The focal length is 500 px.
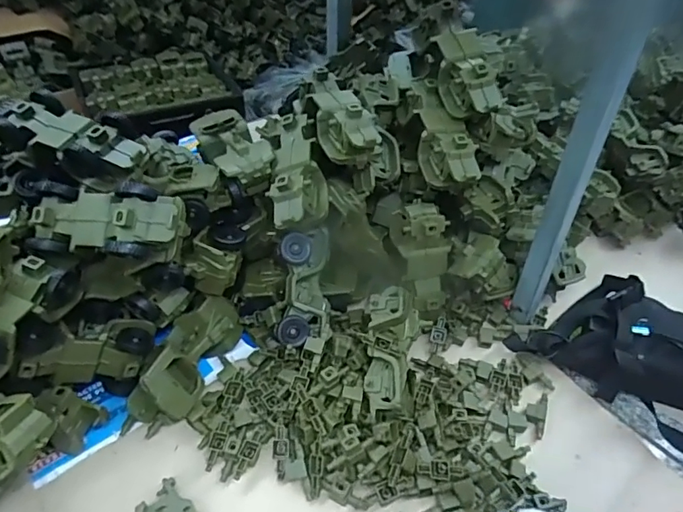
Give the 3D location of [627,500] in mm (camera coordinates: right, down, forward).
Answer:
(337, 288, 582)

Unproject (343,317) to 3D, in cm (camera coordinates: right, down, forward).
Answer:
(0.3, 9.1, 73.6)

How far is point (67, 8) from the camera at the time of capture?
1734 millimetres

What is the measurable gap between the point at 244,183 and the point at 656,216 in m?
0.742

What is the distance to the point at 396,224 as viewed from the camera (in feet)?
2.357

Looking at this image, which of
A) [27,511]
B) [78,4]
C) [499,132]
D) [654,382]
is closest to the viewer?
[27,511]

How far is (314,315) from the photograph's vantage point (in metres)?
0.683

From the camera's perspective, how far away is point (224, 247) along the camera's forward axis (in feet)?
2.184

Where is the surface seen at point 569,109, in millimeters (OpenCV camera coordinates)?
(446, -285, 965)

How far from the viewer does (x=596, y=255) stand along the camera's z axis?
892 mm

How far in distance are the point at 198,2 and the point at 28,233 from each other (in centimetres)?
157.2

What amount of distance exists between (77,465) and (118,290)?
21.1 cm

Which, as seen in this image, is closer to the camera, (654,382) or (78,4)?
(654,382)

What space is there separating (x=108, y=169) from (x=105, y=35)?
130.8 centimetres

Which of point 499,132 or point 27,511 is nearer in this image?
point 27,511

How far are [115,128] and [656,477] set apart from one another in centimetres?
78.9

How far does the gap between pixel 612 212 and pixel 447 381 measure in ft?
1.521

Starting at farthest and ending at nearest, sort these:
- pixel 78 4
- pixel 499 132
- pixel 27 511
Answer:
pixel 78 4, pixel 499 132, pixel 27 511

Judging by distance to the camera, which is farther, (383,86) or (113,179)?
(383,86)

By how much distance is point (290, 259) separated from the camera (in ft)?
2.218

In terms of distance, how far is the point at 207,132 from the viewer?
2.423 feet

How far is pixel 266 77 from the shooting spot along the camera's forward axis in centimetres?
186.1

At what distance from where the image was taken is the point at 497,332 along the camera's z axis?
741mm
